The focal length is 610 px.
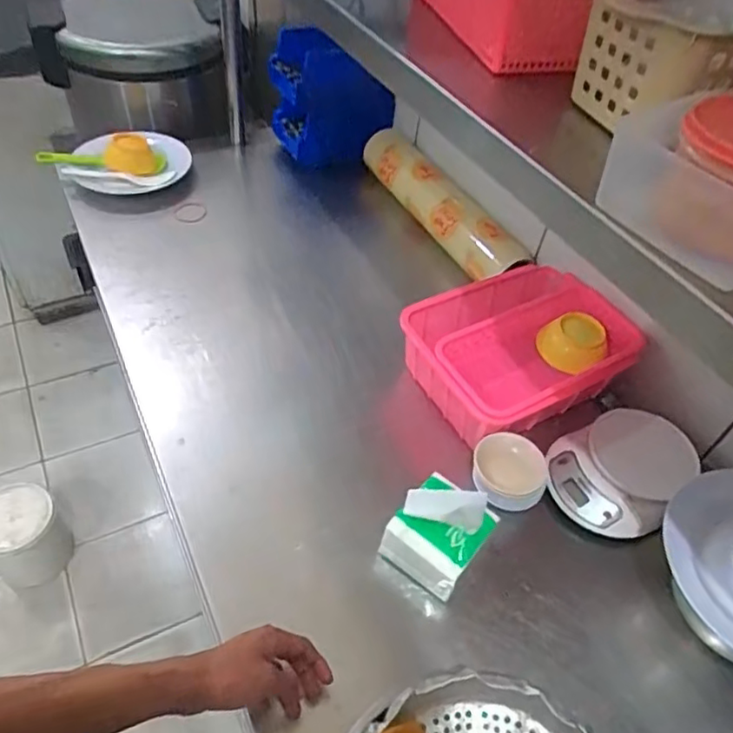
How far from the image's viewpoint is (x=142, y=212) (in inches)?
45.54

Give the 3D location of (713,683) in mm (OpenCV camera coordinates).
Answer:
(382, 350, 677)

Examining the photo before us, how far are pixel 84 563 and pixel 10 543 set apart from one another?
21.4 centimetres

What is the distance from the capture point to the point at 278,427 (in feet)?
2.789

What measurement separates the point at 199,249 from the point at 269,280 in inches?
6.06

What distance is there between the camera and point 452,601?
0.695m

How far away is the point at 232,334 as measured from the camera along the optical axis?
3.148 ft

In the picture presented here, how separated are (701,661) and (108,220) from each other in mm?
1137

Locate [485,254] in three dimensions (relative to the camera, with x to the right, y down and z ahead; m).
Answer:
(0.204, -0.190, 1.049)

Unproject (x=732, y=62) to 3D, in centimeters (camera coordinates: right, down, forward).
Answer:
(28.8, -24.0, 48.4)

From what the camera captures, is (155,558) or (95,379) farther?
(95,379)

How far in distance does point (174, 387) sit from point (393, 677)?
479 mm

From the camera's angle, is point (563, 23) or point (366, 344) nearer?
point (563, 23)

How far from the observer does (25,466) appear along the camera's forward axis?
1.731 meters

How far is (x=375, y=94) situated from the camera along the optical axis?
1.175m

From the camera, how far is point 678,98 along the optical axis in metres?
0.496

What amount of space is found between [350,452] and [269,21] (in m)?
1.021

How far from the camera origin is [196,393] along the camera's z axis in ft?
2.878

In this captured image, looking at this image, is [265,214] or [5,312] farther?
[5,312]

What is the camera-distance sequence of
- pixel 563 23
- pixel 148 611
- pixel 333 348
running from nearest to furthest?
pixel 563 23
pixel 333 348
pixel 148 611

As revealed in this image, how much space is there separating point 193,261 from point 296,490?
1.638 ft

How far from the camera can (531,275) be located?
0.950 metres

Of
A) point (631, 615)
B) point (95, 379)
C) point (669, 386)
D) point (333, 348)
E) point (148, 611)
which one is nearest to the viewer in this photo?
point (631, 615)
